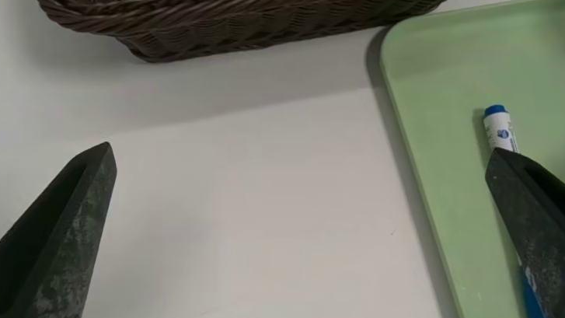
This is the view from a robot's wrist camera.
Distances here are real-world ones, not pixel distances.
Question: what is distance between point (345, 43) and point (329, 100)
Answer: 50 mm

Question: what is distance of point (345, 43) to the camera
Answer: 378 mm

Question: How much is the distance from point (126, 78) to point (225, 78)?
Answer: 73 mm

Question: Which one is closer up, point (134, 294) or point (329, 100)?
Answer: point (134, 294)

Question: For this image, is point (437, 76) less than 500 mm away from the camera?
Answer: yes

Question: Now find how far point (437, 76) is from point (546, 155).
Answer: 91 mm

